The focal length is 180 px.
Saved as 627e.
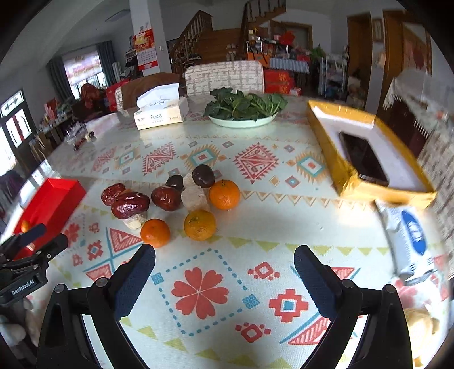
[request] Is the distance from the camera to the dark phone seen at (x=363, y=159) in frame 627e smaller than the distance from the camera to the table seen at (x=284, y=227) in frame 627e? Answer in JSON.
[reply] {"estimate": false}
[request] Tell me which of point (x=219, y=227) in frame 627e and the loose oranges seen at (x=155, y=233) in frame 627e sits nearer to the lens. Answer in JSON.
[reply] {"estimate": "loose oranges seen at (x=155, y=233) in frame 627e"}
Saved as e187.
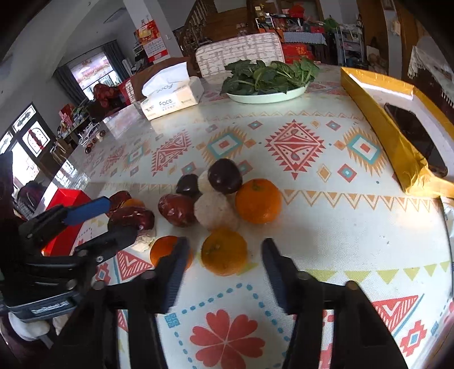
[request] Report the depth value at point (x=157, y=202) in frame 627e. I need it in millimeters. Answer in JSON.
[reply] {"estimate_mm": 204}
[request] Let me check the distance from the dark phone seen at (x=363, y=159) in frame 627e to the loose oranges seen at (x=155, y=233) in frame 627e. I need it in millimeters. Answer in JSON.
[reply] {"estimate_mm": 346}
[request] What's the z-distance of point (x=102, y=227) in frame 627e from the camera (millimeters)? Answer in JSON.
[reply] {"estimate_mm": 211}
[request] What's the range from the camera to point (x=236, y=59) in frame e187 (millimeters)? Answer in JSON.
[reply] {"estimate_mm": 621}
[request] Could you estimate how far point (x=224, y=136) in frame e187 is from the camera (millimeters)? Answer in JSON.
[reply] {"estimate_mm": 237}
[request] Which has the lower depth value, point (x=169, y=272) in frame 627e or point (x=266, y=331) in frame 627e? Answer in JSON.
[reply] {"estimate": "point (x=266, y=331) in frame 627e"}
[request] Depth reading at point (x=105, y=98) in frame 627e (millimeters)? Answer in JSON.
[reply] {"estimate_mm": 2587}
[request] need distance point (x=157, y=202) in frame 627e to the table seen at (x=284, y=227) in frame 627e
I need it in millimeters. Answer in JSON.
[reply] {"estimate_mm": 153}
